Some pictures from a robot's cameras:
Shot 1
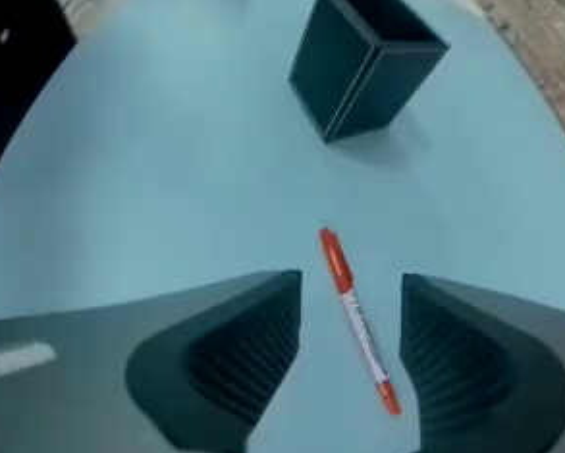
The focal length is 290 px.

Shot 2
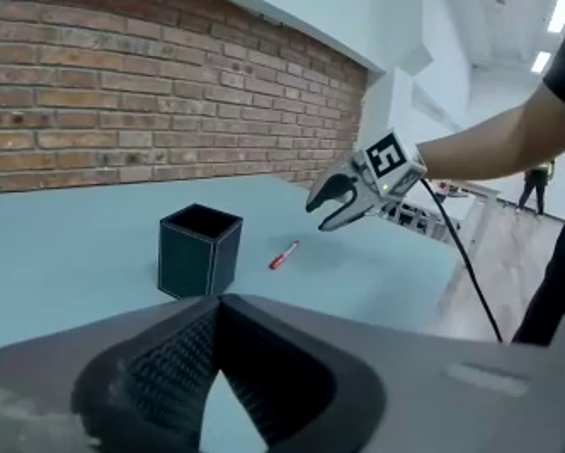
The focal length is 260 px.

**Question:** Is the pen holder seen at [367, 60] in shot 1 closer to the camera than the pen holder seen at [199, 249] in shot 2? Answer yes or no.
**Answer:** Yes.

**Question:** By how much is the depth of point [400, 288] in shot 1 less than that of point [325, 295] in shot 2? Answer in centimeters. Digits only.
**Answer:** 22.9

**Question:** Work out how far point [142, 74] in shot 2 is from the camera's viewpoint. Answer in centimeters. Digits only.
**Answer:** 56.5

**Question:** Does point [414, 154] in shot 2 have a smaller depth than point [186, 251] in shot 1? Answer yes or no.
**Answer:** No.

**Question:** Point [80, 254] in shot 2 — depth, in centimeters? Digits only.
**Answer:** 35.6

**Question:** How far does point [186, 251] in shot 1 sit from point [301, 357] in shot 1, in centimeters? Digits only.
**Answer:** 9.7

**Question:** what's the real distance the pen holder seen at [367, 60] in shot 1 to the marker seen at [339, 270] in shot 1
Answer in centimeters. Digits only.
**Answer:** 14.7

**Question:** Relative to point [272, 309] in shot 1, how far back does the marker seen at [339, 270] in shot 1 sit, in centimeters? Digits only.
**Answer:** 10.3

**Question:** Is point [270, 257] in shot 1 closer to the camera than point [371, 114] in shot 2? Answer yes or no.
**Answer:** Yes.

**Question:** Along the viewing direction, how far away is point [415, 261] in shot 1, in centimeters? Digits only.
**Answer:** 22.6

